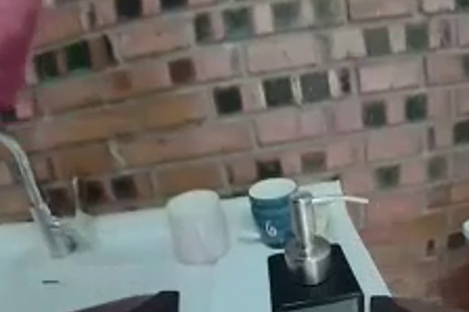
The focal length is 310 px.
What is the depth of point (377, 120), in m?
0.526
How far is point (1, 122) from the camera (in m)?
0.491
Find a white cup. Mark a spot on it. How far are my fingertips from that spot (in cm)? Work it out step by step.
Where the fingertips would meet: pixel (256, 291), depth ≈ 10.7 cm
White cup: pixel (199, 227), depth ≈ 43.9 cm
Ahead = object depth − fingertip depth = 43.9 − 10.7 = 33.2 cm
Right of the fingertips ≈ -10.2 cm
Down from the fingertips ≈ 6.8 cm
Total distance = √(ahead² + right² + down²) = √(33.2² + (-10.2)² + 6.8²) = 35.4 cm
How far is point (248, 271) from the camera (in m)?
0.428
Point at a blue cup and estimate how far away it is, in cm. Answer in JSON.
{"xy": [277, 208], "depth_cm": 44.3}
